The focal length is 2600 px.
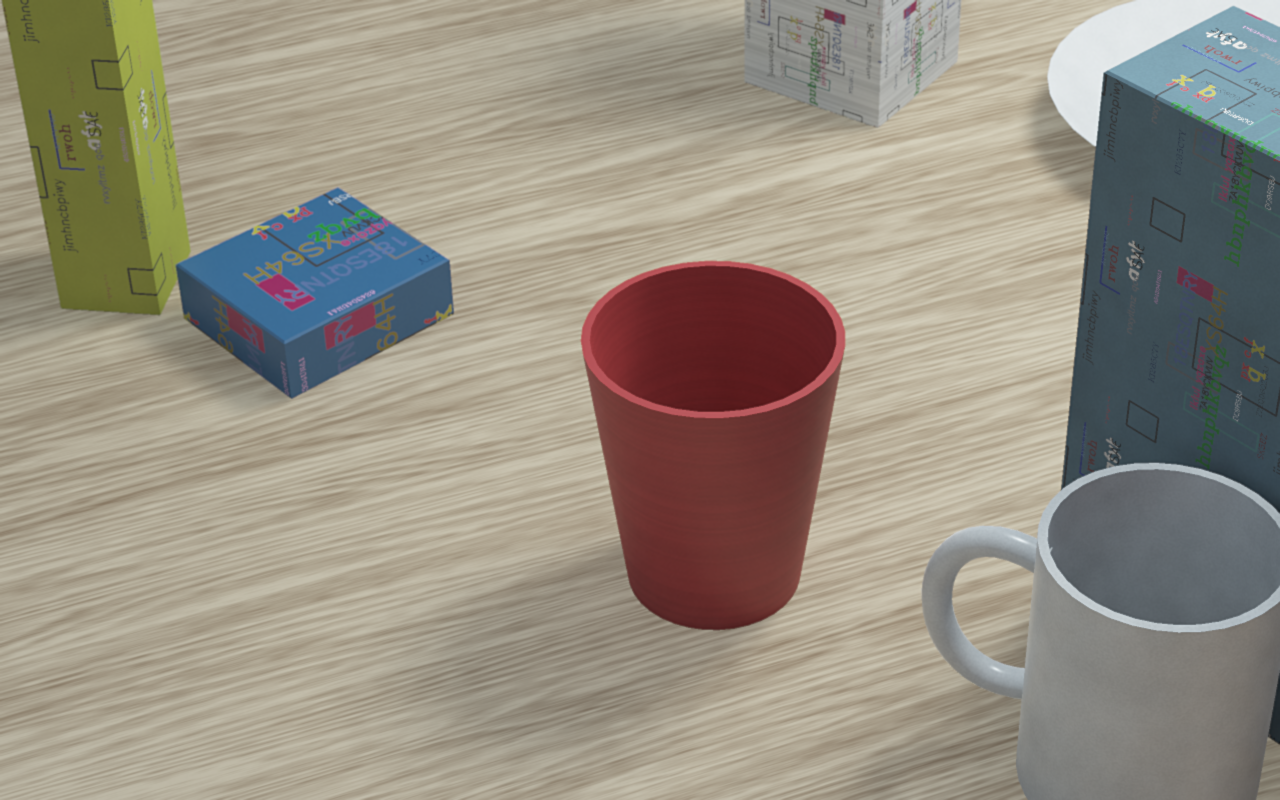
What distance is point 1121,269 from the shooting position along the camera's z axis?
2.650 ft

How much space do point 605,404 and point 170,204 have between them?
284 mm

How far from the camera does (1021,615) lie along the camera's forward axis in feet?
2.940

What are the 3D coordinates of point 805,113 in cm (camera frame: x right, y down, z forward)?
(7.4, -12.7, 115.8)

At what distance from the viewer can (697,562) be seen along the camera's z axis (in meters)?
0.869

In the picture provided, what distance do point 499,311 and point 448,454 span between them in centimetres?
9.2

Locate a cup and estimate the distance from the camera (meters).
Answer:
[713,471], 0.837 meters

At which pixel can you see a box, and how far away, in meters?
(315, 291), 1.009 meters

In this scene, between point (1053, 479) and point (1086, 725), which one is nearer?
point (1086, 725)

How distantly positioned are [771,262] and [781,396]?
0.575ft

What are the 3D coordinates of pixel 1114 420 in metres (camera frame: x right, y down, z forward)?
(0.153, 0.007, 0.840)

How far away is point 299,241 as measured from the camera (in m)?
1.037

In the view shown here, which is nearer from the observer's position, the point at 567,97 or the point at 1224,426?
the point at 1224,426

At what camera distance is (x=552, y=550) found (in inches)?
36.54

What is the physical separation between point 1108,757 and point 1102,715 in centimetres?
1.6

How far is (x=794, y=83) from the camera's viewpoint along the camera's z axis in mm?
1161

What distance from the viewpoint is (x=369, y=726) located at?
2.822 ft

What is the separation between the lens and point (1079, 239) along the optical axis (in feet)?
3.529

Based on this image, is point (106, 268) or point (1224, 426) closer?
point (1224, 426)
